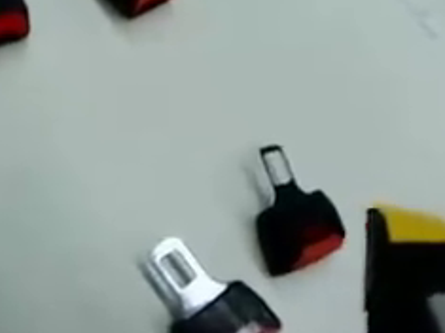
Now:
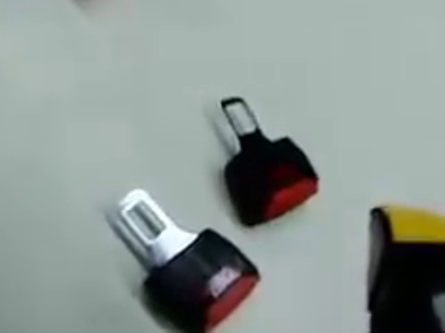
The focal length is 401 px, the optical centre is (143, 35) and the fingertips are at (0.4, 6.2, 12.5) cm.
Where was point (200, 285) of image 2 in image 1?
out of view
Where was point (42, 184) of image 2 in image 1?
[73, 224]
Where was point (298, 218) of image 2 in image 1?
[323, 271]
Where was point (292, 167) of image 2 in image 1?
[323, 222]
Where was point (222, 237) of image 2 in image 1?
[250, 288]
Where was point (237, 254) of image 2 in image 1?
[263, 306]
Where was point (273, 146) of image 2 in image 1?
[306, 198]
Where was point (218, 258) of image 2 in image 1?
[246, 310]
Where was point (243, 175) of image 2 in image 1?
[275, 226]
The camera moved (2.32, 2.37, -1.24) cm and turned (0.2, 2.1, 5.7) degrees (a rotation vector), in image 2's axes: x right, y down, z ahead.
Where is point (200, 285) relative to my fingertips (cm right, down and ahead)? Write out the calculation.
In image 1: out of view, so can't triangulate
Estimated depth ~ 17.1 cm
Right of the camera ~ 2.9 cm
Down from the camera ~ 12.6 cm
From the fingertips = (right, down, depth) - fingertips = (2.9, 12.6, 17.1) - (0.4, 6.2, 12.5) = (2.5, 6.4, 4.6) cm
Would closing now pinch that exact spot? no
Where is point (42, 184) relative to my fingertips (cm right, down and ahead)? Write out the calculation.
In image 1: (73, 224)
Lens distortion: too large to triangulate
Estimated depth ~ 21.5 cm
Right of the camera ~ -5.8 cm
Down from the camera ~ 8.6 cm
From the fingertips = (right, down, depth) - fingertips = (-5.8, 8.6, 21.5) - (0.4, 6.2, 12.5) = (-6.2, 2.4, 9.0) cm
Would closing now pinch that exact spot? no
